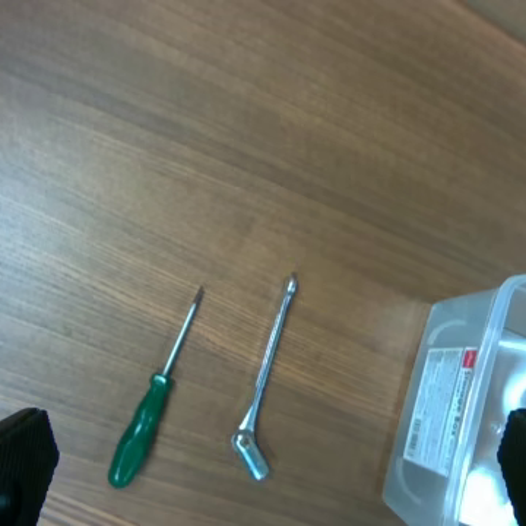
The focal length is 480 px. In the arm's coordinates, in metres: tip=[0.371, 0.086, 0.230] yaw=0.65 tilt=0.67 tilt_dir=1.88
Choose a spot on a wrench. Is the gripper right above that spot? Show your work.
Wrench: pixel (243, 439)
Going straight down, the gripper lands at: (188, 368)
Offset right in the picture ≈ 0.039 m
Offset up in the picture ≈ -0.048 m
Picture right, in the arm's axes = (cos(yaw), sin(yaw)) = (cos(0.65), sin(0.65)) = (0.796, 0.605)
Picture up, in the arm's axes = (-sin(yaw), cos(yaw)) = (-0.605, 0.796)
Move = offset right × picture right + offset up × picture up = 0.039 × (0.796, 0.605) + (-0.048) × (-0.605, 0.796) = (0.060, -0.015) m
Target = tip + move = (0.371, 0.086) + (0.060, -0.015) = (0.431, 0.071) m
Length of the move = √(0.060² + (-0.015)²) = 0.062 m
Lined up (within 0.02 m)? 0.062 ≥ 0.02, so no
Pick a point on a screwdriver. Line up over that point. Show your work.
Screwdriver: pixel (132, 450)
Going straight down, the gripper lands at: (188, 368)
Offset right in the picture ≈ -0.034 m
Offset up in the picture ≈ -0.052 m
Picture right, in the arm's axes = (cos(yaw), sin(yaw)) = (cos(0.65), sin(0.65)) = (0.796, 0.605)
Picture up, in the arm's axes = (-sin(yaw), cos(yaw)) = (-0.605, 0.796)
Move = offset right × picture right + offset up × picture up = -0.034 × (0.796, 0.605) + (-0.052) × (-0.605, 0.796) = (0.004, -0.062) m
Target = tip + move = (0.371, 0.086) + (0.004, -0.062) = (0.375, 0.024) m
Length of the move = √(0.004² + (-0.062)²) = 0.062 m
Already lined up (within 0.02 m)? 0.062 ≥ 0.02, so no
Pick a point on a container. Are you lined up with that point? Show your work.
Container: pixel (500, 330)
Going straight down, the gripper lands at: (188, 368)
Offset right in the picture ≈ 0.179 m
Offset up in the picture ≈ 0.026 m
Picture right, in the arm's axes = (cos(yaw), sin(yaw)) = (cos(0.65), sin(0.65)) = (0.796, 0.605)
Picture up, in the arm's axes = (-sin(yaw), cos(yaw)) = (-0.605, 0.796)
Move = offset right × picture right + offset up × picture up = 0.179 × (0.796, 0.605) + 0.026 × (-0.605, 0.796) = (0.127, 0.129) m
Target = tip + move = (0.371, 0.086) + (0.127, 0.129) = (0.498, 0.215) m
Length of the move = √(0.127² + 0.129²) = 0.181 m
Lined up (within 0.02 m)? 0.181 ≥ 0.02, so no
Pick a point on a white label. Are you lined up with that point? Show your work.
White label: pixel (441, 392)
Going straight down, the gripper lands at: (188, 368)
Offset right in the picture ≈ 0.163 m
Offset up in the picture ≈ -0.014 m
Picture right, in the arm's axes = (cos(yaw), sin(yaw)) = (cos(0.65), sin(0.65)) = (0.796, 0.605)
Picture up, in the arm's axes = (-sin(yaw), cos(yaw)) = (-0.605, 0.796)
Move = offset right × picture right + offset up × picture up = 0.163 × (0.796, 0.605) + (-0.014) × (-0.605, 0.796) = (0.138, 0.087) m
Target = tip + move = (0.371, 0.086) + (0.138, 0.087) = (0.509, 0.173) m
Length of the move = √(0.138² + 0.087²) = 0.163 m
Lined up (within 0.02 m)? 0.163 ≥ 0.02, so no
